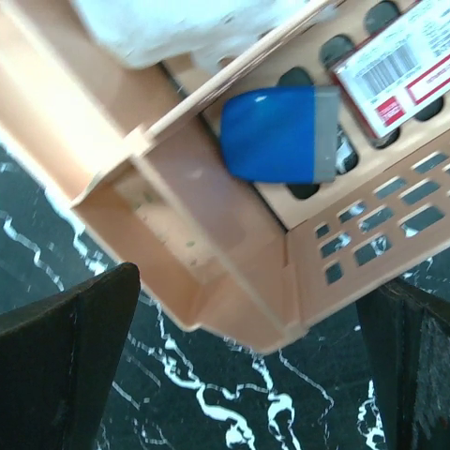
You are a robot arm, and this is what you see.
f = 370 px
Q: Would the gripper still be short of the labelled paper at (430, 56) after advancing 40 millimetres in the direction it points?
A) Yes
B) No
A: A)
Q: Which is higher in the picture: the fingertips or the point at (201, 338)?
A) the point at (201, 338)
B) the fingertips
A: B)
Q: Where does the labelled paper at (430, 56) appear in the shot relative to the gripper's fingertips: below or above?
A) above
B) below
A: A)
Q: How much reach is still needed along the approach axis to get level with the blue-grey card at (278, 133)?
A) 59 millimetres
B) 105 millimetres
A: A)
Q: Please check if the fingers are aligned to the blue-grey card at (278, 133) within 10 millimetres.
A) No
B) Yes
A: A)
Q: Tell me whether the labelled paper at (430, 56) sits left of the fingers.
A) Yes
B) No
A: B)
